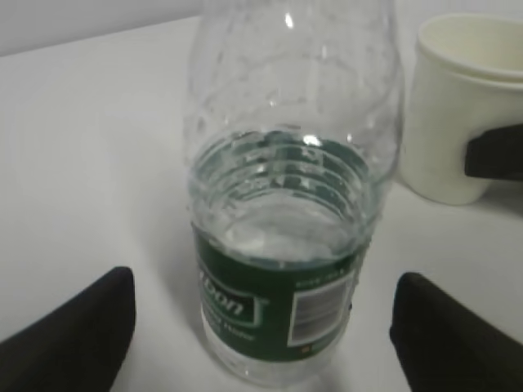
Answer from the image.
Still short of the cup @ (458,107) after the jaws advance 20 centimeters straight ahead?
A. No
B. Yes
A. No
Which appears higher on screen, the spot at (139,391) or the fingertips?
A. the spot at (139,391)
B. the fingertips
B. the fingertips
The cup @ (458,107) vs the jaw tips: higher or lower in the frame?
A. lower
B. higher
B. higher
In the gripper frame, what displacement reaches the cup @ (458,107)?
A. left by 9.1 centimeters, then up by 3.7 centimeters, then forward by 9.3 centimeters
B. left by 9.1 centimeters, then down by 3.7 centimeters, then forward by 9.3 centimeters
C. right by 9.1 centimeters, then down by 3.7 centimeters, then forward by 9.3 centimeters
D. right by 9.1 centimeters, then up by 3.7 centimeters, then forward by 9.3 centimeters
D. right by 9.1 centimeters, then up by 3.7 centimeters, then forward by 9.3 centimeters
